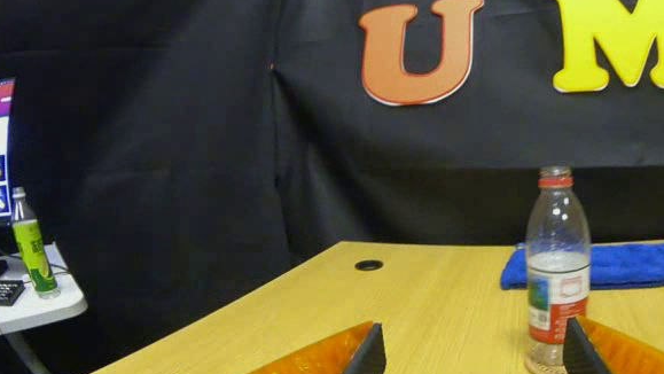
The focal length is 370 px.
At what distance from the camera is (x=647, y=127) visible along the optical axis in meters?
0.442

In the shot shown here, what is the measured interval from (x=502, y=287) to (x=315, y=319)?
10.46 inches

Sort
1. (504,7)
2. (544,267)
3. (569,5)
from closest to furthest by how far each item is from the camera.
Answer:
(544,267) < (569,5) < (504,7)

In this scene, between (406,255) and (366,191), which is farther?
(366,191)

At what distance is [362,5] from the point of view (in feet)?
2.697

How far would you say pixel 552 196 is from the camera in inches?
10.19

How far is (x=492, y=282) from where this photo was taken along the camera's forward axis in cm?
48.7

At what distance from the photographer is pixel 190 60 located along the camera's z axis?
0.793 m

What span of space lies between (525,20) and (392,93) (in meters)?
0.326

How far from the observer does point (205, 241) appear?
82.4 cm

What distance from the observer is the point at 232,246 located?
85.7 cm

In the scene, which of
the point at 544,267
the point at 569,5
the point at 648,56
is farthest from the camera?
the point at 569,5

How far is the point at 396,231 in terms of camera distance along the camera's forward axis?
0.796m

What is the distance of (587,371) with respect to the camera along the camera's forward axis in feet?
0.285

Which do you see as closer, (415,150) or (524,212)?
(524,212)

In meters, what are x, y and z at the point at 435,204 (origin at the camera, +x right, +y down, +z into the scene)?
(0.210, 0.042, 0.729)

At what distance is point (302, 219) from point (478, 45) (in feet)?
2.019

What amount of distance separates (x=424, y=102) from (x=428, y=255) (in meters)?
0.346

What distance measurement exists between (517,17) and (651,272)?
581 millimetres

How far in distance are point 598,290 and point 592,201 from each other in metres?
0.225

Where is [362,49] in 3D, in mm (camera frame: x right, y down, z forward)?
(52, -359, 807)

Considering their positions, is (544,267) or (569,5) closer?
(544,267)

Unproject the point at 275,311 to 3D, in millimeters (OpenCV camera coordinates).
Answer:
(-92, 193, 495)
